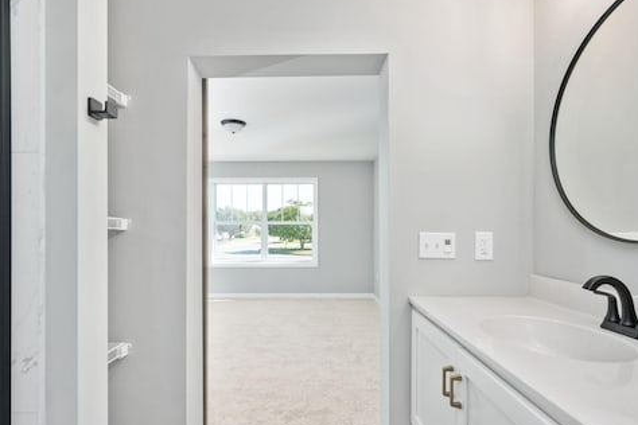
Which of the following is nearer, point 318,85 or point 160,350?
point 160,350

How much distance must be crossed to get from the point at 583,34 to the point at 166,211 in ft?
6.32

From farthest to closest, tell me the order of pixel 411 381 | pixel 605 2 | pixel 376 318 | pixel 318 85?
pixel 376 318, pixel 318 85, pixel 411 381, pixel 605 2

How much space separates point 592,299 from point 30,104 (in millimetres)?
1877

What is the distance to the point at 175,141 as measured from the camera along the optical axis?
1831 millimetres

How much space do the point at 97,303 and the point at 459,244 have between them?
1.52 m

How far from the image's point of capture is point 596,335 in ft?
3.90

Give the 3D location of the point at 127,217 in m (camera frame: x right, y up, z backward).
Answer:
(-0.92, -0.02, -1.81)

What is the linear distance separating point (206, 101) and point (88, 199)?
1273 millimetres

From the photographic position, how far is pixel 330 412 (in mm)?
2539

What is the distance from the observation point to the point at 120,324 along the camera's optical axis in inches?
70.2

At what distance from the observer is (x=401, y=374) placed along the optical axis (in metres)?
1.79

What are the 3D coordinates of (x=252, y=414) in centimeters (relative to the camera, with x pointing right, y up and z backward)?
(-45, -135, -250)

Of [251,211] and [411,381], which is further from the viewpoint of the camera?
[251,211]

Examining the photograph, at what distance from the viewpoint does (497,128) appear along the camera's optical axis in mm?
1854

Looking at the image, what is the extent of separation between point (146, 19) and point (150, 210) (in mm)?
921

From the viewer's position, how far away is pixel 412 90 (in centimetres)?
185

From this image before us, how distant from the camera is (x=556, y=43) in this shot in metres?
1.71

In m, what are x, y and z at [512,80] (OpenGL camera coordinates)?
(0.91, 0.63, -1.86)

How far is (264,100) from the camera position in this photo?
12.1 feet

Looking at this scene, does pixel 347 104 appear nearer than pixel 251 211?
Yes

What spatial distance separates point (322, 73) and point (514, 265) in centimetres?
139

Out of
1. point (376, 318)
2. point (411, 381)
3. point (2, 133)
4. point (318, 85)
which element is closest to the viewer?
point (2, 133)
